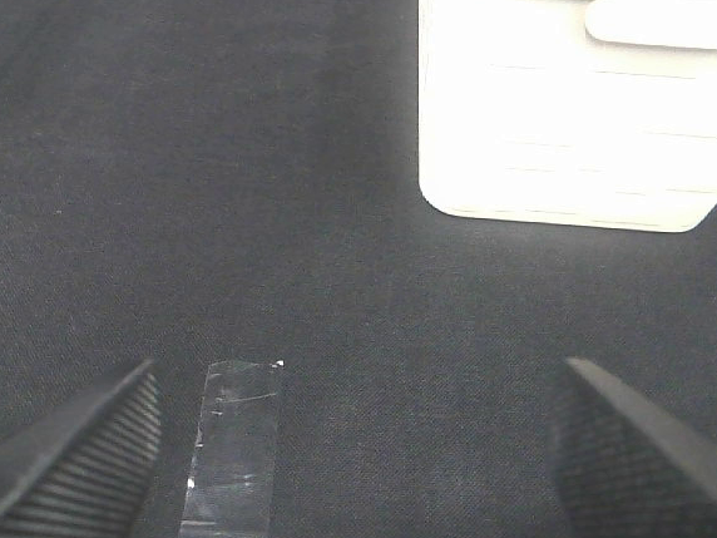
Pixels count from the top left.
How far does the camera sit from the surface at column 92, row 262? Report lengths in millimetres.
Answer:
Around 426 millimetres.
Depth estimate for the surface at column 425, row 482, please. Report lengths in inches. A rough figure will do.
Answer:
14 inches, roughly.
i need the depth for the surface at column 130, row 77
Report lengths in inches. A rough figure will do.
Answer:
21 inches.
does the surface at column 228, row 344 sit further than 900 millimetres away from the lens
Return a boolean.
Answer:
False
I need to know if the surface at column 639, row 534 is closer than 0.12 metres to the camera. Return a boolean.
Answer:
True
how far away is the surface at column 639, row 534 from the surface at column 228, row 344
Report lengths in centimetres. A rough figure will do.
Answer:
Around 33 centimetres.
